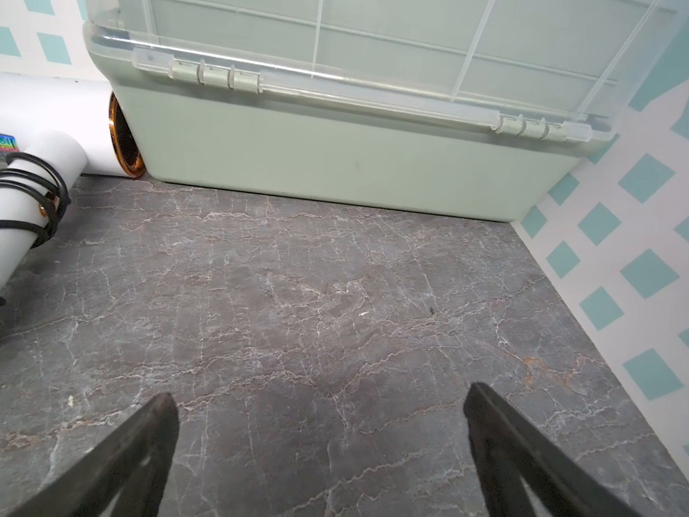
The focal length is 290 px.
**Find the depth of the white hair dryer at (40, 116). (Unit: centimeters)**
Seen from the camera, the white hair dryer at (40, 116) lies at a depth of 19.9 centimetres.

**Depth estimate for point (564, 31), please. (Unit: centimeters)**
Point (564, 31) appears at a camera distance of 21.6 centimetres.

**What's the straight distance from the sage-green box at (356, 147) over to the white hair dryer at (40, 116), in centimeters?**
The distance from the sage-green box at (356, 147) to the white hair dryer at (40, 116) is 25.1 centimetres.

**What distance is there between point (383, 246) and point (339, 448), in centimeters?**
Point (339, 448) lies at a distance from point (383, 246) of about 16.4 centimetres.

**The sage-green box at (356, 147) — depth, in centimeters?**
The distance from the camera to the sage-green box at (356, 147) comes out to 24.5 centimetres.

